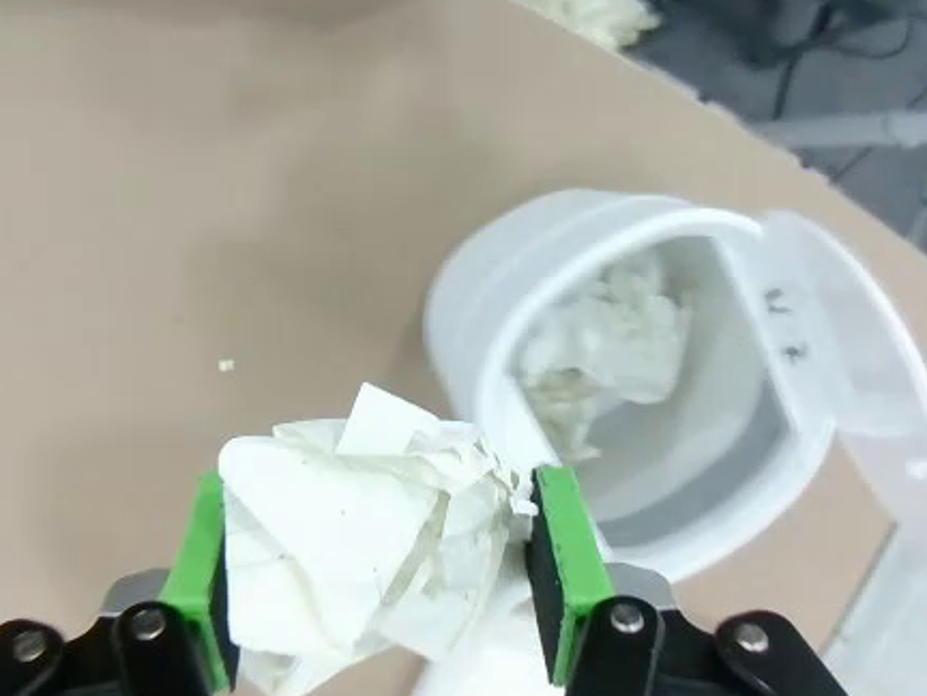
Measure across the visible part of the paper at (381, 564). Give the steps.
True size: about 4.3 cm
Endpoints: (341, 421), (404, 644)
Size in pixels = sqrt((404 - 341)^2 + (644 - 421)^2) = 232 px
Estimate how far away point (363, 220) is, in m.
0.36
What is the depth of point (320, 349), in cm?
37.3
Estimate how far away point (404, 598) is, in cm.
13.4
